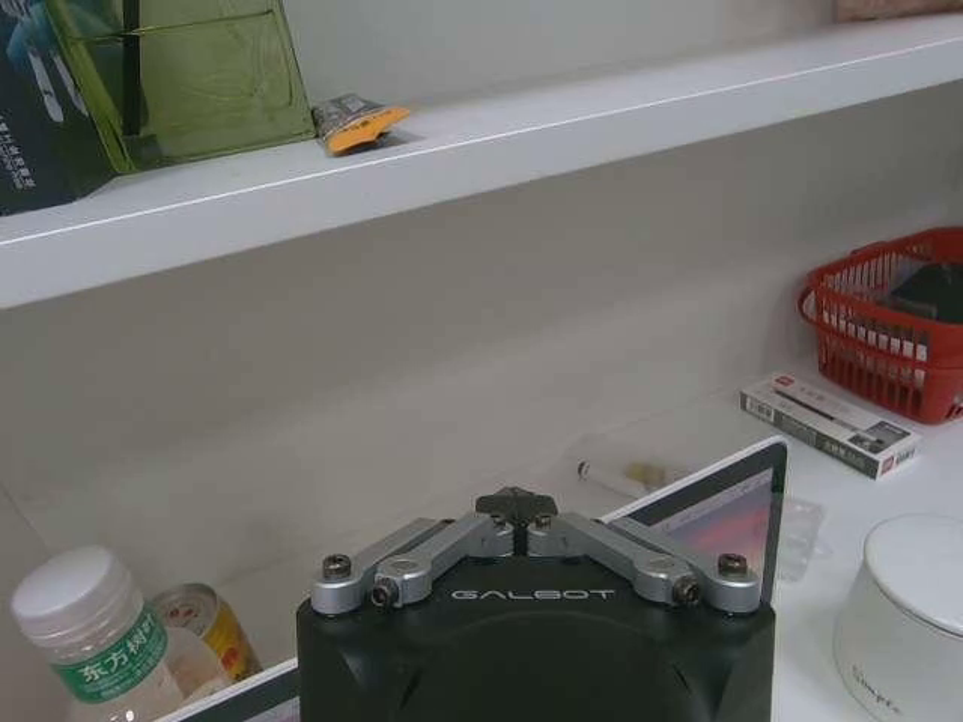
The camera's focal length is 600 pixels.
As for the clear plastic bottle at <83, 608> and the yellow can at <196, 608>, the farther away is the yellow can.
